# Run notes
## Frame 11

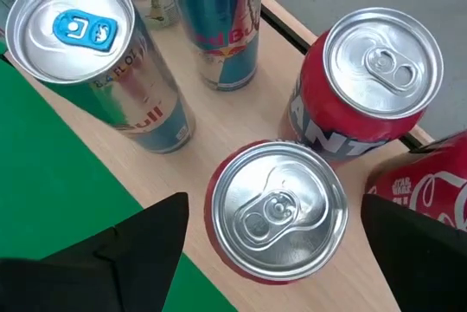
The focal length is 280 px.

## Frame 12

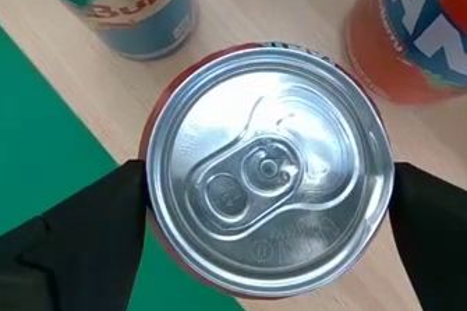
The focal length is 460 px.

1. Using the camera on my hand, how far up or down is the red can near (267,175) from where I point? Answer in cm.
0.9cm up.
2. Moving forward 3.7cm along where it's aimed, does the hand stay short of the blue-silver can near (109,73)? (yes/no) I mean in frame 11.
No.
